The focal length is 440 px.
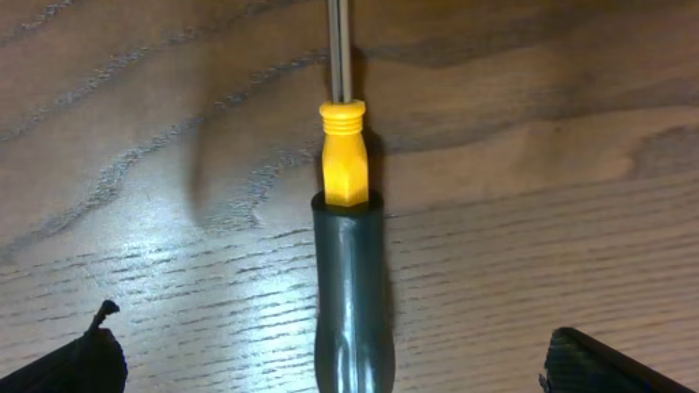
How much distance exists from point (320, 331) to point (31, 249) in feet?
0.274

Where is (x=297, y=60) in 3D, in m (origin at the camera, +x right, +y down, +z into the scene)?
(-0.012, -0.032, 0.103)

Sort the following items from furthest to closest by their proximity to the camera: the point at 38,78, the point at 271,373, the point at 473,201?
the point at 271,373
the point at 473,201
the point at 38,78

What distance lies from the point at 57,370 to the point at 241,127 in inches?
2.51

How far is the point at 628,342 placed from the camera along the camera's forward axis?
0.148 meters

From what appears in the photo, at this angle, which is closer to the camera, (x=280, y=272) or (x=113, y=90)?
(x=113, y=90)

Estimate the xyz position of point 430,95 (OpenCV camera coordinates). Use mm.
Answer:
(20, -25, 109)

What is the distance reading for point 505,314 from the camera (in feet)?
0.458

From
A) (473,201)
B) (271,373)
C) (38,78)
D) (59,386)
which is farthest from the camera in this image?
(271,373)

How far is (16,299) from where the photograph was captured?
4.88 inches

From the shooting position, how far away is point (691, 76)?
0.370 ft

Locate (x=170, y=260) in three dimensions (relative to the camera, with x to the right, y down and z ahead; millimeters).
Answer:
(-51, 18, 123)

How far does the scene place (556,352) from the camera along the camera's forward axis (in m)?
0.094

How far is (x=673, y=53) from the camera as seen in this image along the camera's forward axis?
11.0cm

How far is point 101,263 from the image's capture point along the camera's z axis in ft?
0.398

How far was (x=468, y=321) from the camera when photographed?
0.140 meters

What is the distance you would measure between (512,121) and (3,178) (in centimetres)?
13.1

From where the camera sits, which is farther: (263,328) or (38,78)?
(263,328)

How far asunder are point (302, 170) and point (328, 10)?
0.039 m

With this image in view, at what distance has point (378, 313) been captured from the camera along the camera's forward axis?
0.382 ft

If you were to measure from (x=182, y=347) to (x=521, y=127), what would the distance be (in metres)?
0.118

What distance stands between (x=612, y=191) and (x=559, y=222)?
0.016 meters
